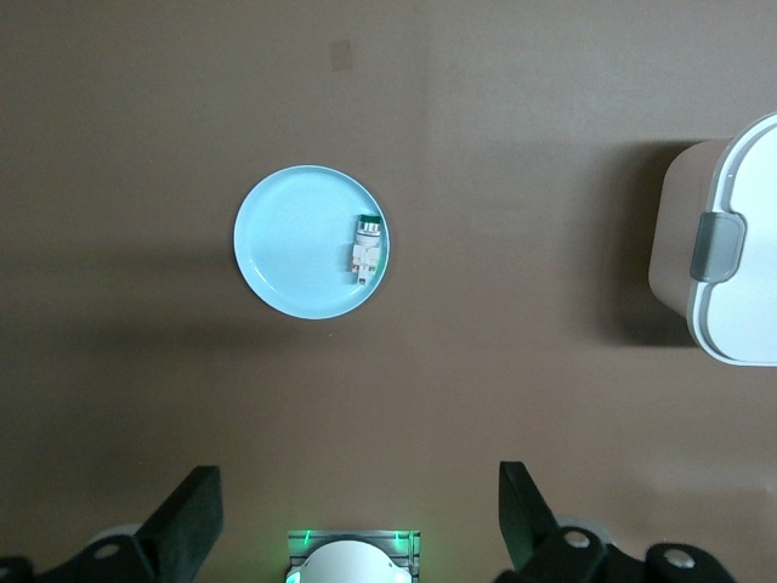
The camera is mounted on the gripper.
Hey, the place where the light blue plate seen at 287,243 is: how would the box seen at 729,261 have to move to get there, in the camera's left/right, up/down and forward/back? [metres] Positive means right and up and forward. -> -0.438, +0.033, +0.147
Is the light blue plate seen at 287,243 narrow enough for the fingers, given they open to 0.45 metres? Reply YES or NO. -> YES
